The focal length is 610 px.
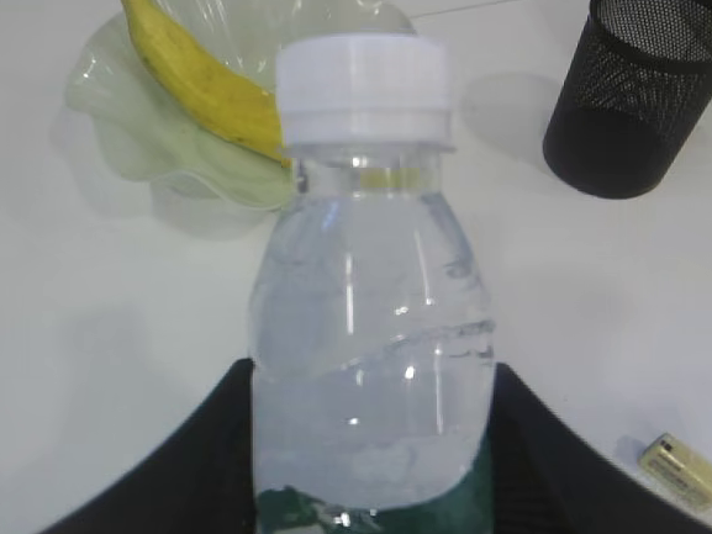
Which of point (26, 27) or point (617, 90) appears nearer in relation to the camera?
point (617, 90)

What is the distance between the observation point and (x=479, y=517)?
97mm

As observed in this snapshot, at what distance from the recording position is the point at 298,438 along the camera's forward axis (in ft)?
0.325

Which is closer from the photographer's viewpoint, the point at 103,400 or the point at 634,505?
the point at 634,505

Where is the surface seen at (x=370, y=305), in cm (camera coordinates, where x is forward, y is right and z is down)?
(9.9, 0.2, 0.6)

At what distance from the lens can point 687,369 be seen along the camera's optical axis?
0.313 metres

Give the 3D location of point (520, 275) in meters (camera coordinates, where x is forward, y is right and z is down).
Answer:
(0.345, 0.093, 0.005)

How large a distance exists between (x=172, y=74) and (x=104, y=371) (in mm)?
191

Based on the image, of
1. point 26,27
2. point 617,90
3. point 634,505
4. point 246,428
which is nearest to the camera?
point 634,505

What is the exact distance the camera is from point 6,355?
314mm

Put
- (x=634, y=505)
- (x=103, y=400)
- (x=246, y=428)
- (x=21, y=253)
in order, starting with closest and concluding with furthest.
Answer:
(x=634, y=505), (x=246, y=428), (x=103, y=400), (x=21, y=253)

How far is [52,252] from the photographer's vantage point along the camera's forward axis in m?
0.351

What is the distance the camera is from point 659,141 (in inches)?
13.38

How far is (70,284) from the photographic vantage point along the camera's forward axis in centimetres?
33.9

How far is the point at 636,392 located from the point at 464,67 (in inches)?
10.39

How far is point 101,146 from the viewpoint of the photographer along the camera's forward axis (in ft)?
1.112

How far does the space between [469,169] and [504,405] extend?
1.012 feet

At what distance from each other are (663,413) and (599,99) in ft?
0.553

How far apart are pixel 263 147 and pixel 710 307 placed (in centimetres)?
27.0

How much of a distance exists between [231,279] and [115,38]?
6.83 inches

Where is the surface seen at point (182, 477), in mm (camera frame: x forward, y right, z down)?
(79, -22, 27)

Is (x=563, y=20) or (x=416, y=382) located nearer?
(x=416, y=382)

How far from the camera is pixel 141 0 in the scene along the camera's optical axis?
0.371 m
